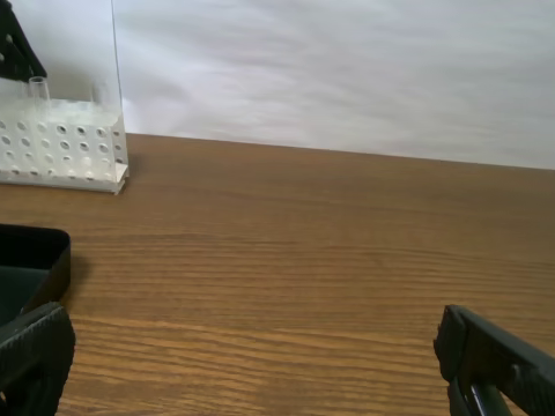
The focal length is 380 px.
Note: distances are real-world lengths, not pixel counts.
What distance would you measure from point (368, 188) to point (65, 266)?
0.389 metres

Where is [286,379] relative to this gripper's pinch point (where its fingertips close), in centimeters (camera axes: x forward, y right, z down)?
(17.3, 1.1, 9.3)

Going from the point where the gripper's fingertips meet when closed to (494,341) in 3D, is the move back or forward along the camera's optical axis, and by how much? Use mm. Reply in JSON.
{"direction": "back", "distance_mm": 21}

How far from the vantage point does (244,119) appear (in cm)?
60.3

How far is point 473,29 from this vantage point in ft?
1.785

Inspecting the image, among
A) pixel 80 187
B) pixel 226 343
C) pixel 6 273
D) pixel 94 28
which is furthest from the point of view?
pixel 94 28

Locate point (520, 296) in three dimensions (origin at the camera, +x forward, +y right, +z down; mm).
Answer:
(381, 238, 87)

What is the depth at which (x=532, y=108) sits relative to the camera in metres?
0.611

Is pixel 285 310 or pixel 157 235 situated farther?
pixel 157 235

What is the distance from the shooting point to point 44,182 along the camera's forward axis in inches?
17.25

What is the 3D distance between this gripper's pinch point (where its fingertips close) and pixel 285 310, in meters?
0.235

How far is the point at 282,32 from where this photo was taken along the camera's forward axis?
53.7cm

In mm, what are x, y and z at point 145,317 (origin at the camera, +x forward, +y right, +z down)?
(298, -107, 89)

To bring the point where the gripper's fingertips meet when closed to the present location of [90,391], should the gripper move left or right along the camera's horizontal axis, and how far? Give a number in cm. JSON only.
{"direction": "left", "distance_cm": 11.9}

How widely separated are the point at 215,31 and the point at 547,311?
516mm

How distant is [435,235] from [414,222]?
0.094 ft

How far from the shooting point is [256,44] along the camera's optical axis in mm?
544

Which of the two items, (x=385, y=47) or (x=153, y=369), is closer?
(x=153, y=369)

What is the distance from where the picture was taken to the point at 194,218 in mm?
425

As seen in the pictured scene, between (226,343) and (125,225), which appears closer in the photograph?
(226,343)

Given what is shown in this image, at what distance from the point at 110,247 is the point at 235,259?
4.89 inches

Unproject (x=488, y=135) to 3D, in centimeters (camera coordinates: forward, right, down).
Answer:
(63.3, 34.3, -11.8)

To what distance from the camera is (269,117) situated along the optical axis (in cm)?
60.3

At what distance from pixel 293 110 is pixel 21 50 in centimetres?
36.6

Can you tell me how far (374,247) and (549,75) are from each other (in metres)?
0.418

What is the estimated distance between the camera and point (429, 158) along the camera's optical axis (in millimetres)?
650

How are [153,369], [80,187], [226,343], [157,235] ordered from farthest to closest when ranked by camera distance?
[80,187]
[157,235]
[226,343]
[153,369]
